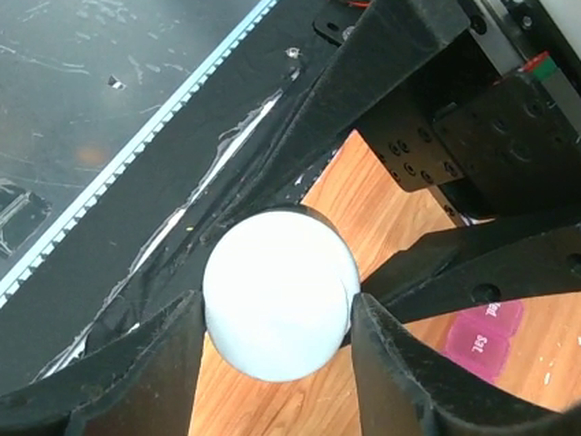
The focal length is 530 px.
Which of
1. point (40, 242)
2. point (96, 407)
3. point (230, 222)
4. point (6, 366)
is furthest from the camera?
point (40, 242)

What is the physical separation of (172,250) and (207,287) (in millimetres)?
230

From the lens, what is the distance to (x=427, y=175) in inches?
7.93

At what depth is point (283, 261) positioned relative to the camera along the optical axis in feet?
0.472

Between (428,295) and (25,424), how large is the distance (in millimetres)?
135

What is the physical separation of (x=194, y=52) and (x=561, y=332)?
349 mm

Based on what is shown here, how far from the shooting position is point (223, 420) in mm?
330

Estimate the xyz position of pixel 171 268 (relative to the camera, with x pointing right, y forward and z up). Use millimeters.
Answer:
(-81, 364, -35)

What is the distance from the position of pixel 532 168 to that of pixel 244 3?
0.363m

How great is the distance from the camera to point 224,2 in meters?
0.453

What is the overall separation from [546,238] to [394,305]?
0.056 meters

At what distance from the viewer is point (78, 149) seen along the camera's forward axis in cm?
38.9

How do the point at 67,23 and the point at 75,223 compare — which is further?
the point at 67,23

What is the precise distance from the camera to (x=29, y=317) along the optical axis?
34.0cm

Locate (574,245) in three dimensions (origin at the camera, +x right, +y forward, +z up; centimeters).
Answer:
(7.4, 13.6, -0.7)

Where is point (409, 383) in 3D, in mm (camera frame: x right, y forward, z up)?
(19, 83, -26)

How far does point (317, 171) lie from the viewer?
1.321ft

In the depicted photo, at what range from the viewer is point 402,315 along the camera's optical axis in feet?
0.587

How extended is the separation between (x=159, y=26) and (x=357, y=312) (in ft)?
1.227

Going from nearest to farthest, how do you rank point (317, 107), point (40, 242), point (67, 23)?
1. point (317, 107)
2. point (40, 242)
3. point (67, 23)

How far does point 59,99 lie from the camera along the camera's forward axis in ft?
1.325

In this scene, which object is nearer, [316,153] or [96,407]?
[96,407]

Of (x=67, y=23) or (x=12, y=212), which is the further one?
(x=67, y=23)
